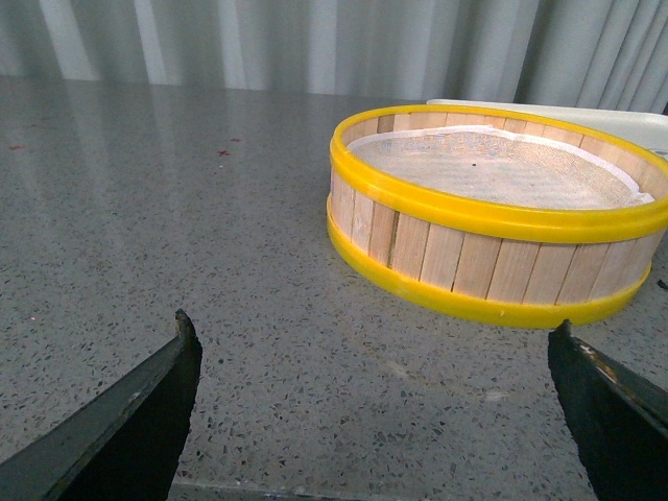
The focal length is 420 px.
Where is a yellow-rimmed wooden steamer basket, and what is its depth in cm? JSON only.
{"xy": [467, 258], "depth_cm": 21.0}
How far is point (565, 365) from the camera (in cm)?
9.2
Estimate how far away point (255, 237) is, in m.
0.292
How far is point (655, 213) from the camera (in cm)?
20.3
